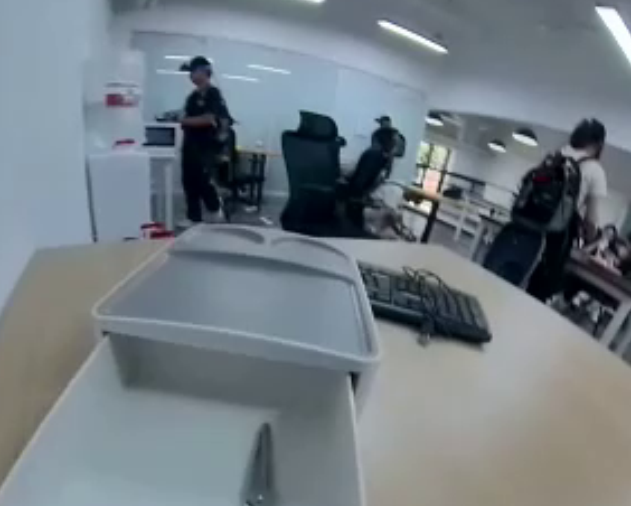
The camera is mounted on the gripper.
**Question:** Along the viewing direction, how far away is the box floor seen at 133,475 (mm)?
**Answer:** 151 mm

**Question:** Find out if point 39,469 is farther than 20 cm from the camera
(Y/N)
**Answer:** N

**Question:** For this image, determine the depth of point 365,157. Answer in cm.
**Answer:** 252.4 cm

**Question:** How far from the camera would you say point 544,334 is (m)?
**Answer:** 0.560 m

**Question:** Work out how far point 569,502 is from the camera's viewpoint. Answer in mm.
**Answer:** 208 mm

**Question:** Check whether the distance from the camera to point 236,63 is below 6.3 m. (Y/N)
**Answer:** Y

